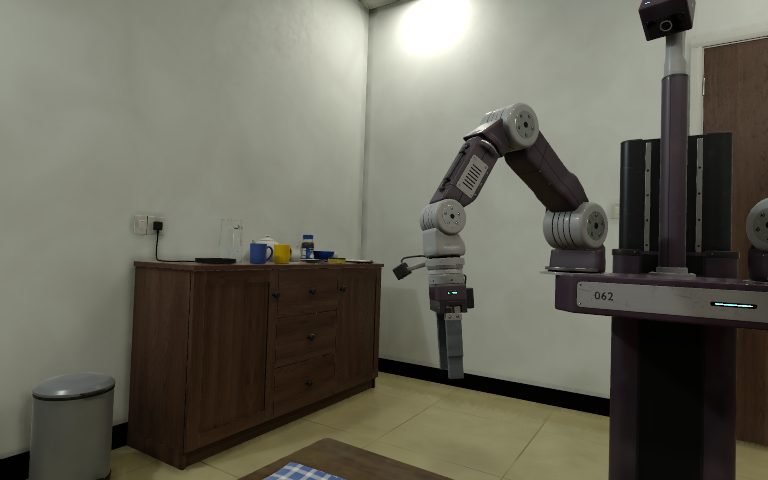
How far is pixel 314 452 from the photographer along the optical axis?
95.5 cm

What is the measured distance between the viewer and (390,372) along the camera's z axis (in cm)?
328.8

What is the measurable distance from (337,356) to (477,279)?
3.432ft

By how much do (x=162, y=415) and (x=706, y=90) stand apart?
3021 mm

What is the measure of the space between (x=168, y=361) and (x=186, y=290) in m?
0.309

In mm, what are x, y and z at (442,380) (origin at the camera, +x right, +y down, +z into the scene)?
(394, 947, 3072)

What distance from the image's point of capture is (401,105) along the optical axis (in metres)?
3.343

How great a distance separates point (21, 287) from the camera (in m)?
1.657

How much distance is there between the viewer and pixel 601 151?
262.1 centimetres

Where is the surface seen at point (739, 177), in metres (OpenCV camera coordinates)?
(1.781, -0.313, 2.283)

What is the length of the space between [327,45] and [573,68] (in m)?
1.596

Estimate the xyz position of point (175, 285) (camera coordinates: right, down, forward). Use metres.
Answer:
(-0.842, 0.184, 1.839)

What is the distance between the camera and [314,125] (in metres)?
3.010

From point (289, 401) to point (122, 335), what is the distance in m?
0.815

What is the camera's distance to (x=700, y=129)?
236.7 centimetres

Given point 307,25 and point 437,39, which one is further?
point 437,39

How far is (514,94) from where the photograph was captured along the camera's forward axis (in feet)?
9.522

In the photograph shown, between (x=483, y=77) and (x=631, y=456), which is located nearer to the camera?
(x=631, y=456)

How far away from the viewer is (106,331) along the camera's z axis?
1910mm

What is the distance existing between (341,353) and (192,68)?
168.9 centimetres

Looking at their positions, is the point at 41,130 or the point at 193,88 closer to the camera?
the point at 41,130

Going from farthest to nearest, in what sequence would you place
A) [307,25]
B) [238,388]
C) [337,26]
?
[337,26] > [307,25] > [238,388]

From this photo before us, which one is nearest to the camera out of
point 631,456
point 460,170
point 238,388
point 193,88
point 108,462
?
point 460,170
